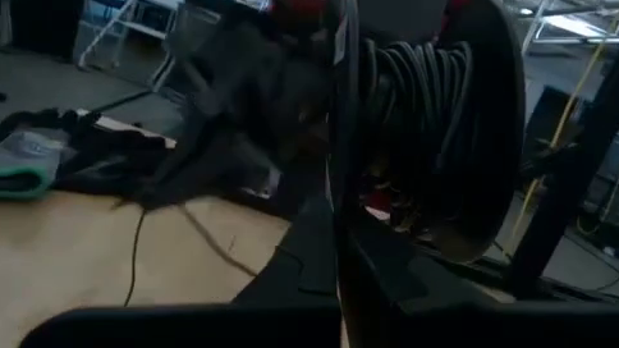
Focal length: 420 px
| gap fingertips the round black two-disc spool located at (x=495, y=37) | 60 mm |
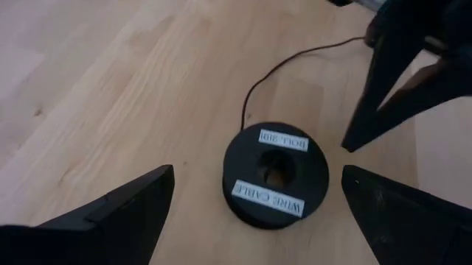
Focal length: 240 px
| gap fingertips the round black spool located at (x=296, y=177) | 43 mm |
